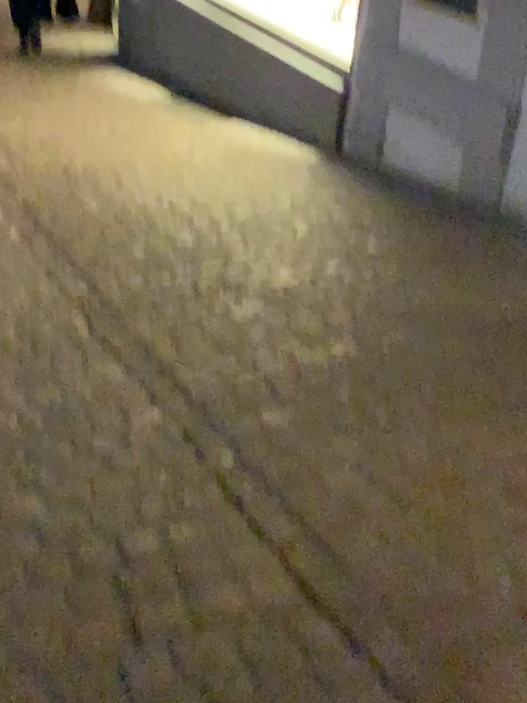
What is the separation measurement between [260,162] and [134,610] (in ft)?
8.77

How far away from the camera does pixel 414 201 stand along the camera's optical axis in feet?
12.9

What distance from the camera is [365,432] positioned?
2580 mm

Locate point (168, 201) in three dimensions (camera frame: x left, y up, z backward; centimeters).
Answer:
(36, 57, -381)

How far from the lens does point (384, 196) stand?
3947mm

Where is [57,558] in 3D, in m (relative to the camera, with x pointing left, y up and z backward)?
(0.40, -0.40, -2.03)

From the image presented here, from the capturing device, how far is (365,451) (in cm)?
250

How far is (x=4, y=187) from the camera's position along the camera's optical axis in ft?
12.9

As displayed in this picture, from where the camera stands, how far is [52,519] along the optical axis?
2.15 m

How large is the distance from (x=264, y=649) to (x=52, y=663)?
1.22 feet

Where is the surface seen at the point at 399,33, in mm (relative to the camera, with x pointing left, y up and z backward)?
(-606, 1409, -4456)

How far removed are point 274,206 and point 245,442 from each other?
1438 mm

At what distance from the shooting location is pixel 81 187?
395 cm

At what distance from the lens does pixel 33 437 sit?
2466mm

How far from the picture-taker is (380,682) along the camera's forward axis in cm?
184

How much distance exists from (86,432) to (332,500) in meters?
0.63
